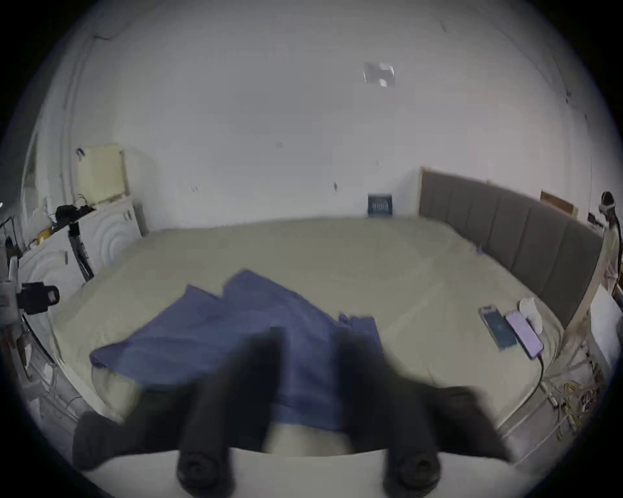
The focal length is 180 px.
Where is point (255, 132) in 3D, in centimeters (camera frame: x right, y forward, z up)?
(-35.0, 96.5, 73.0)

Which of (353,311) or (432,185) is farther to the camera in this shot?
(432,185)

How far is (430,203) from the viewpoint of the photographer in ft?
3.156

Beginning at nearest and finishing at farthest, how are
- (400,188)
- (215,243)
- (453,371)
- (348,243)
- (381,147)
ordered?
(453,371)
(348,243)
(215,243)
(381,147)
(400,188)

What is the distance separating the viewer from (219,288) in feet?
1.660

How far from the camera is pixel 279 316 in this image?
41.2 centimetres

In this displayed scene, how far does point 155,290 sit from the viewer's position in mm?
480

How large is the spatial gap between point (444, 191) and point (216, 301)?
45.16 inches

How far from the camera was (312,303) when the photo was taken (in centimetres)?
45.2

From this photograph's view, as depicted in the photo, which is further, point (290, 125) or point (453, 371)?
point (290, 125)

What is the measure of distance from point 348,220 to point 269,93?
0.946 metres

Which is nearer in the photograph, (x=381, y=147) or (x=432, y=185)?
(x=432, y=185)

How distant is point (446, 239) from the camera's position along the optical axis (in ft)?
2.222

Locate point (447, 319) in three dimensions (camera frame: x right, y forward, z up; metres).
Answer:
(0.332, 0.349, -0.170)

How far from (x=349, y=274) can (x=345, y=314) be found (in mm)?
167

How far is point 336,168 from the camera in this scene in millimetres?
1083

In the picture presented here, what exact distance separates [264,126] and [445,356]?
1317 millimetres

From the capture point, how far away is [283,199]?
1.159 m

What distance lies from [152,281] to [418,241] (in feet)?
3.594

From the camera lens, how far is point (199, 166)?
3.392 feet

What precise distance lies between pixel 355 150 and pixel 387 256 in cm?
76.1

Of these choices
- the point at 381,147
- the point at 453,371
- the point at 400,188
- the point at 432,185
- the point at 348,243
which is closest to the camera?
the point at 453,371

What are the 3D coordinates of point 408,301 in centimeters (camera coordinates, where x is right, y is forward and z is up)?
(25.2, 42.6, -13.4)
